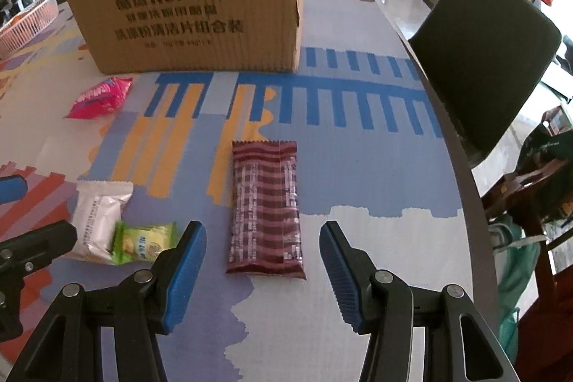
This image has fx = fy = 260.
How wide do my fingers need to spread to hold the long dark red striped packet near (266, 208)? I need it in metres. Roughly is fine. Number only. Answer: 0.04
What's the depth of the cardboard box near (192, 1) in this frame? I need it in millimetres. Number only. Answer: 179
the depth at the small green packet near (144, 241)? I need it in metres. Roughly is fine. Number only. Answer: 0.14
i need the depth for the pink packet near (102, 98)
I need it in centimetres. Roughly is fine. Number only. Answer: 19
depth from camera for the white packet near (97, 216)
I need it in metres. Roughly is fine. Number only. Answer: 0.14
